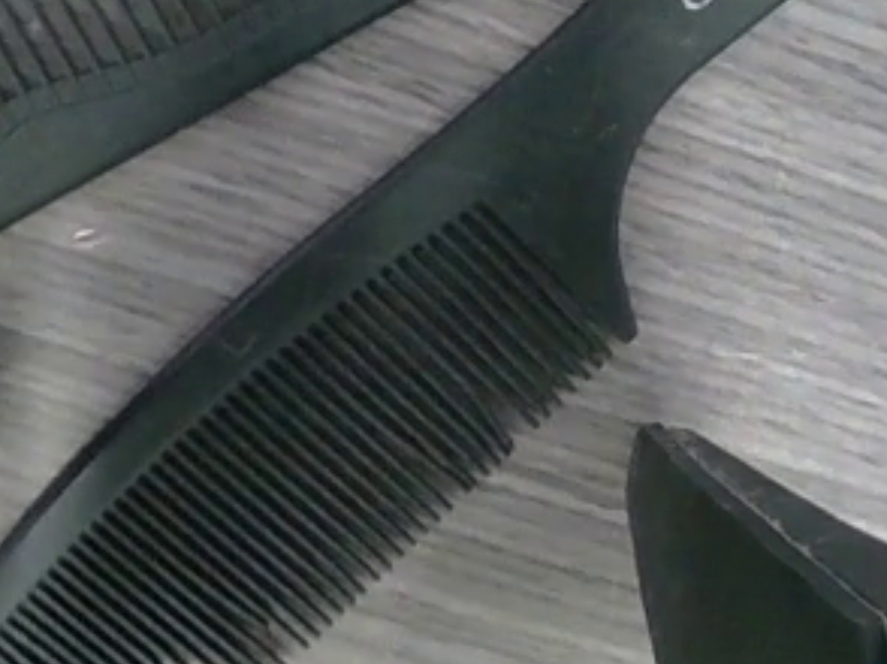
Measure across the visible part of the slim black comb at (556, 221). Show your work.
True size ≈ 2.8 cm
Edge pixels: (456, 118), (626, 294)
Size in pixels = √((626 - 456)² + (294 - 118)²) = 245 px
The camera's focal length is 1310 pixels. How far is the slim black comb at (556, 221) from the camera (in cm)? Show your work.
Depth = focal length · true size / size in pixels = 1310 · 2.8 / 245 = 15.0 cm
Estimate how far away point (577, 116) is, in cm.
14.5
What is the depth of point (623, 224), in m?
0.15
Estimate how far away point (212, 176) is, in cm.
14.7
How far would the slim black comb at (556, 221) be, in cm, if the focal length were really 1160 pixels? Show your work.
Depth = focal length · true size / size in pixels = 1160 · 2.8 / 245 = 13.3 cm
